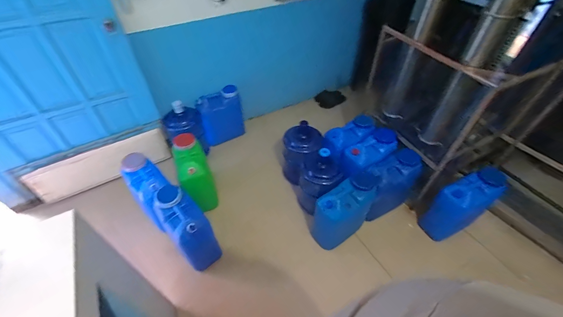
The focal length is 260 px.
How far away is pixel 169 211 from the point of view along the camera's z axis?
124.1cm

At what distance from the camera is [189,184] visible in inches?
59.99

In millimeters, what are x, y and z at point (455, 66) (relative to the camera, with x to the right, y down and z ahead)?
(726, -385, 1089)

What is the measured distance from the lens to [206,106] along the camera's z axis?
1.882 metres

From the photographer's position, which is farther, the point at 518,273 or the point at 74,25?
the point at 518,273

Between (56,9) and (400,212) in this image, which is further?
(400,212)

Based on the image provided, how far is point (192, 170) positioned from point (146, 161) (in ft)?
0.895

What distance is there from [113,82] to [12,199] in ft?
3.247

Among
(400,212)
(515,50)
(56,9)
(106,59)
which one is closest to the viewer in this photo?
(515,50)

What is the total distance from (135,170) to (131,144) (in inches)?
16.13

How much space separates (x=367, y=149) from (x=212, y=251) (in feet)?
3.477

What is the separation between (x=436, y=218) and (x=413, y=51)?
36.91 inches

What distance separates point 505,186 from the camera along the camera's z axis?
1380mm

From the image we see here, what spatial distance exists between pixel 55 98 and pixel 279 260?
4.917 ft

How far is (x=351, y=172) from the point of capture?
142.9cm

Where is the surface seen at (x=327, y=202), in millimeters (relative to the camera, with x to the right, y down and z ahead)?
(227, 220, 1292)

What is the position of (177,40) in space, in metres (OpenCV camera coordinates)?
(-0.647, -0.740, 1.638)

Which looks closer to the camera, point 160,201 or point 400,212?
point 160,201

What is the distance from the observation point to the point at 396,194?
1.566 meters

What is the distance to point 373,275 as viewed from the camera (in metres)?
1.388

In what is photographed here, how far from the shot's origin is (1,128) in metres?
1.336

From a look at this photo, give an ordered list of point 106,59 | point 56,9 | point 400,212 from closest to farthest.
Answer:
1. point 56,9
2. point 106,59
3. point 400,212

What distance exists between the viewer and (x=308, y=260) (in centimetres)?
153.1
